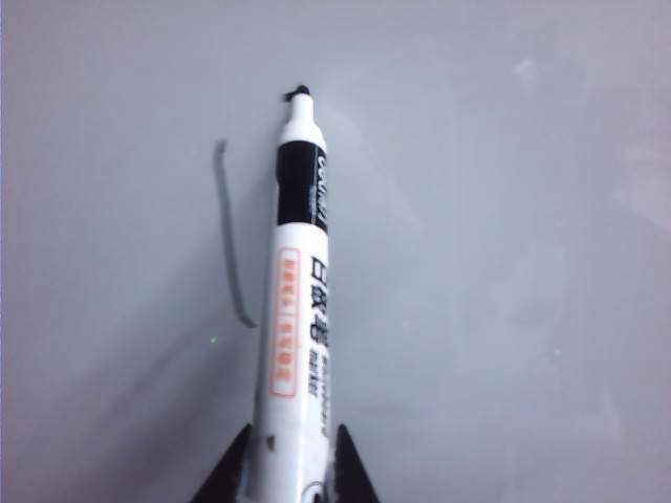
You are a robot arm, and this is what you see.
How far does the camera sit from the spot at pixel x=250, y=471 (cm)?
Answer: 8.2cm
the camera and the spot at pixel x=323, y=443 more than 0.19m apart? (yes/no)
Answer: no
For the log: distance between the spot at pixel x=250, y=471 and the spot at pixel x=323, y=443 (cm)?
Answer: 1.3cm
